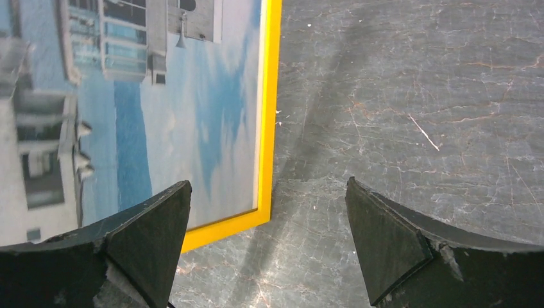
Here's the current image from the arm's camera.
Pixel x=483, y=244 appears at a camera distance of 6.3 centimetres.
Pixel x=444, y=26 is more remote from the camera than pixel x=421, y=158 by 7.1 centimetres.
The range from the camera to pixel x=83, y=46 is 21.1 centimetres.
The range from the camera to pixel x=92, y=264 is 6.6 centimetres.
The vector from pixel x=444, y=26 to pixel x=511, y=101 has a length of 16.3 centimetres.
